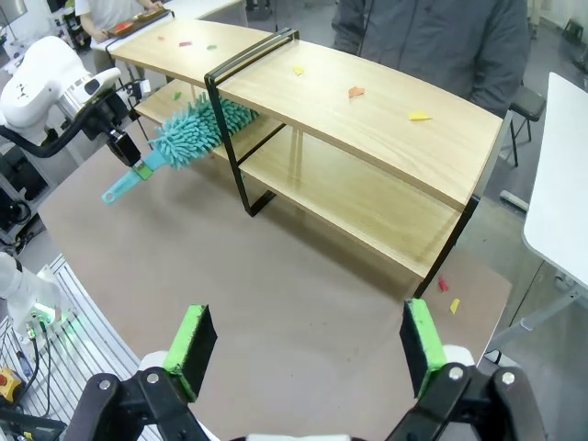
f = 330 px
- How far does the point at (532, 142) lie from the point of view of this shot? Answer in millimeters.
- 1990 millimeters
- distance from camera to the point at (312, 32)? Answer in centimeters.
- 289.5 centimeters
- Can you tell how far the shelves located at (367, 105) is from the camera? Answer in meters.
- 0.422 meters
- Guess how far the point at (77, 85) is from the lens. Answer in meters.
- 0.453 meters
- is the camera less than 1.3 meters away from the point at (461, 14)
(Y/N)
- Y
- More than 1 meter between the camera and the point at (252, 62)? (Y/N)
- N
